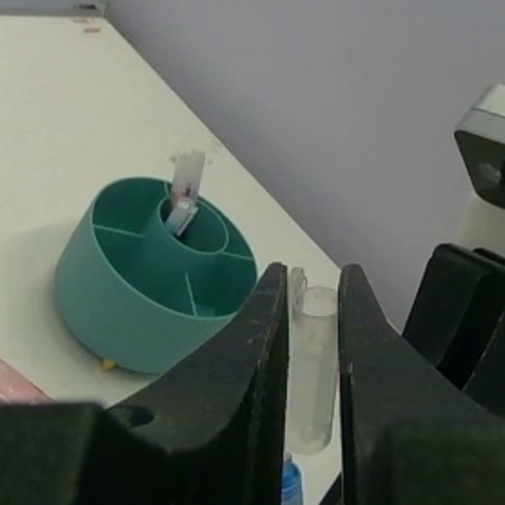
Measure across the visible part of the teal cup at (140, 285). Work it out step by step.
Physical size ≈ 14.5 cm
Endpoints: (90, 350), (207, 201)
Size in pixels = √((207 - 90)² + (350 - 201)²) = 189 px
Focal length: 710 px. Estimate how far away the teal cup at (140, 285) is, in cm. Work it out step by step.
Depth = focal length × physical size / size in pixels = 710 × 14.5 / 189 = 54.5 cm
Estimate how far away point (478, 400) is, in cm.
22.2
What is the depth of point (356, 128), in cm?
87.9
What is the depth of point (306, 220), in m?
0.933
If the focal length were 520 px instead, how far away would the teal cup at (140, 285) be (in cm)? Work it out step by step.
Depth = focal length × physical size / size in pixels = 520 × 14.5 / 189 = 39.9 cm
